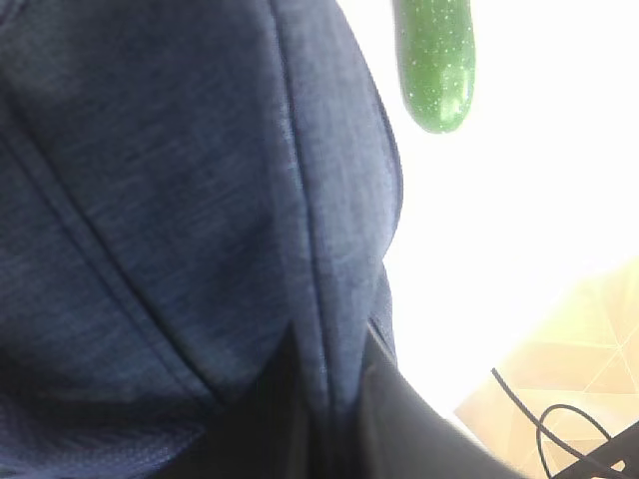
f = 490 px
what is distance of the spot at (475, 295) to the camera 0.35 metres.
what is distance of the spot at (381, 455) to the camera 0.07 metres.
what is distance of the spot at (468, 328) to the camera 0.35 metres.
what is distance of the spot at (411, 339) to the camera 0.32 metres.
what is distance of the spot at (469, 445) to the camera 0.07 metres.
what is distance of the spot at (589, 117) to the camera 0.39 metres.
